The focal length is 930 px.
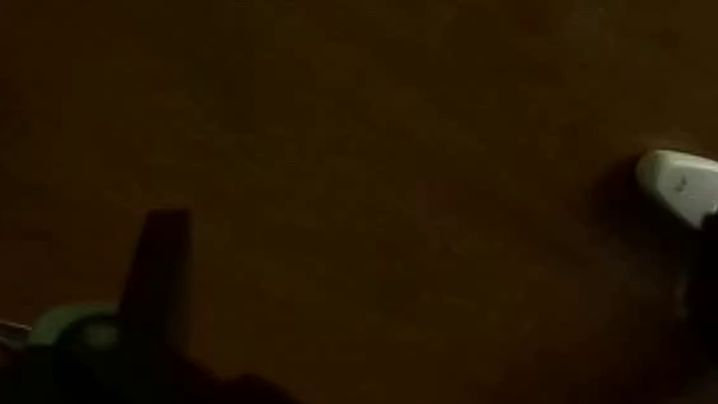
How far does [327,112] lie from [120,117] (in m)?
0.120

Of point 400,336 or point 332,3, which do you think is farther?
point 400,336

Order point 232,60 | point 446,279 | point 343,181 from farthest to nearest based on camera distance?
point 446,279, point 343,181, point 232,60

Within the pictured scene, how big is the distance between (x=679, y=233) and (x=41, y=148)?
44.9 cm

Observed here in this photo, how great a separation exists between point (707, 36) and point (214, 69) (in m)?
0.325

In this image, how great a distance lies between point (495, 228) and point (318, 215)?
127mm

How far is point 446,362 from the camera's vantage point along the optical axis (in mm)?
662

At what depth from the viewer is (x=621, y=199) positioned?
25.77 inches

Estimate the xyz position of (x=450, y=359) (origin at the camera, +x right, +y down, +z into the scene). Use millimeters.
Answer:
(61, 108, 661)

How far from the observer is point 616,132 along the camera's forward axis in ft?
2.058

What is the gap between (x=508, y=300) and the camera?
0.656 m

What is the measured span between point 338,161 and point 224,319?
0.123m

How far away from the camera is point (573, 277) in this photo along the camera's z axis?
2.194 ft

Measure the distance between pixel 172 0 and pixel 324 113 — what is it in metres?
0.114

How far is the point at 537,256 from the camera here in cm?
64.9

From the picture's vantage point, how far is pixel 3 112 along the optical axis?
46.6 centimetres

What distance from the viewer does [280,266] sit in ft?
1.887

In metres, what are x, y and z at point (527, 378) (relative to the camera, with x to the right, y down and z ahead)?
(0.120, 0.127, 0.697)

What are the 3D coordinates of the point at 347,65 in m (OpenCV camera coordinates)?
(-0.007, -0.079, 0.531)

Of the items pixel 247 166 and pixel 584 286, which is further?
pixel 584 286

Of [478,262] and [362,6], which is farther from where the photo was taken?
[478,262]

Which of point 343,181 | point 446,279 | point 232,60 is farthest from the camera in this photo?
point 446,279

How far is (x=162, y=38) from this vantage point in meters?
0.482
